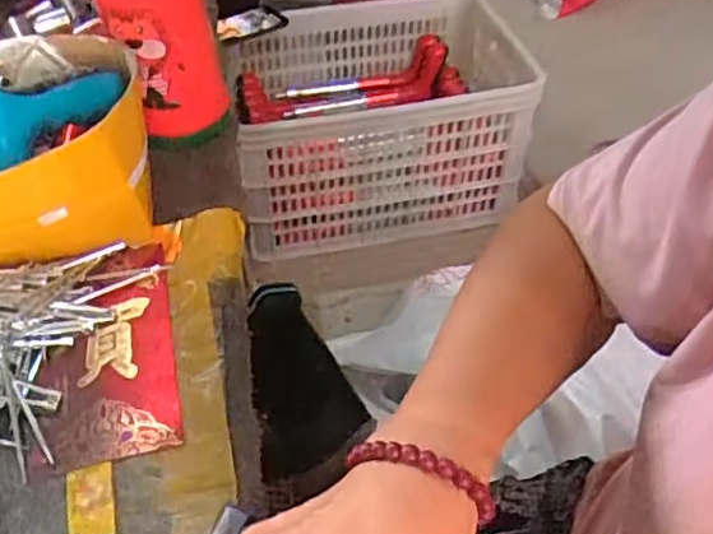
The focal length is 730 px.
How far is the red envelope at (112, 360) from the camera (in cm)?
46.5
